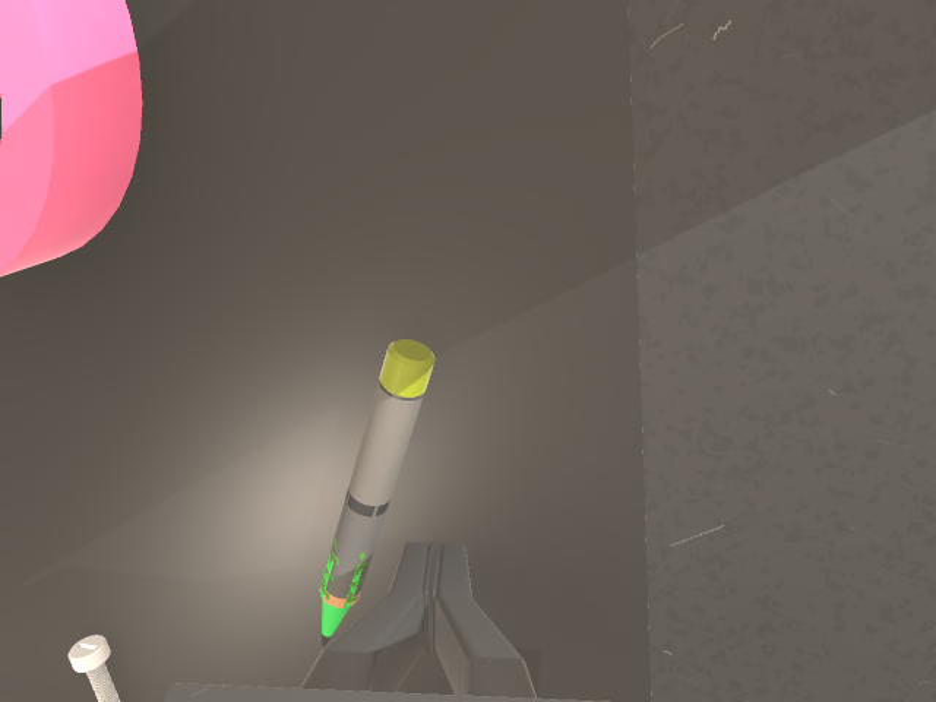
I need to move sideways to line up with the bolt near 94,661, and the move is 11.2cm to the left.
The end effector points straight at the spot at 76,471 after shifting 10.7cm to the left and 0.2cm up.
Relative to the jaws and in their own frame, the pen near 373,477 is 1.3cm to the left, 2.8cm up and 0.2cm back.
